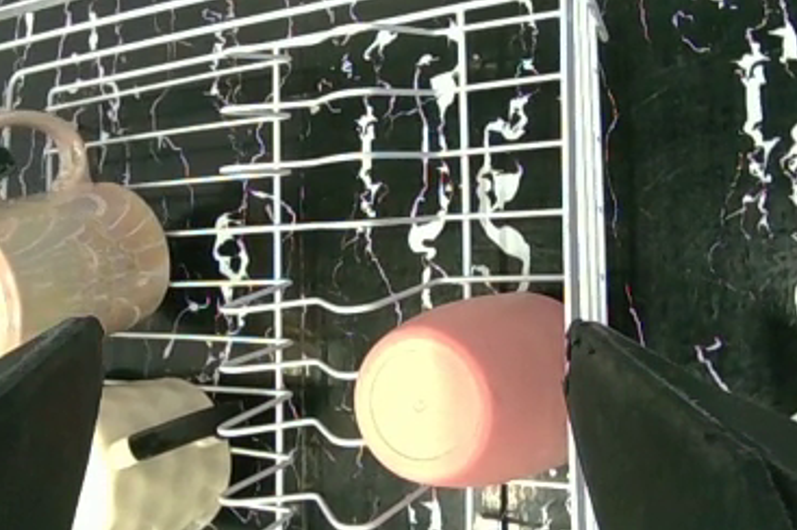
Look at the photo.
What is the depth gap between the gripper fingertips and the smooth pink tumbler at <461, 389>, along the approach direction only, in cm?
Estimated 5.7 centimeters.
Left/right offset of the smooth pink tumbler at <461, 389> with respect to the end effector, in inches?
1.7 inches to the right, more or less.
